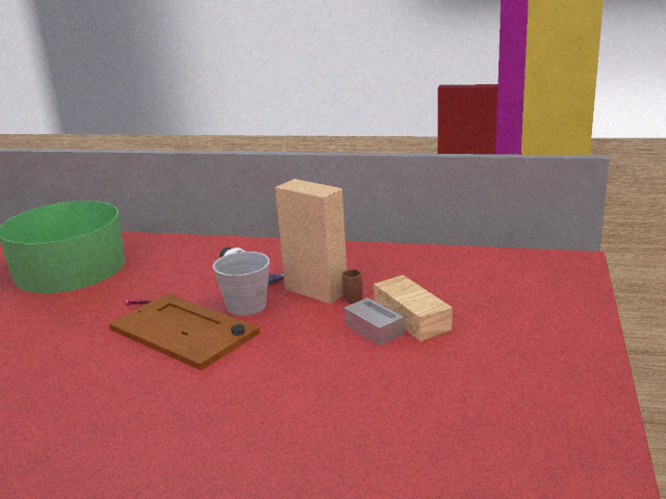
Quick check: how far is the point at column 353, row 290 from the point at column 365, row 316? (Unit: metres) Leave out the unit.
0.098
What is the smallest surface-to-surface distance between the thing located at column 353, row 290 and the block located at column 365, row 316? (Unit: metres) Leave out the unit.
0.042
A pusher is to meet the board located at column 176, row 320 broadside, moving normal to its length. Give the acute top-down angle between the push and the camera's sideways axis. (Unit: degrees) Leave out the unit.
50
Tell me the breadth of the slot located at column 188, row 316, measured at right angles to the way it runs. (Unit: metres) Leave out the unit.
0.028
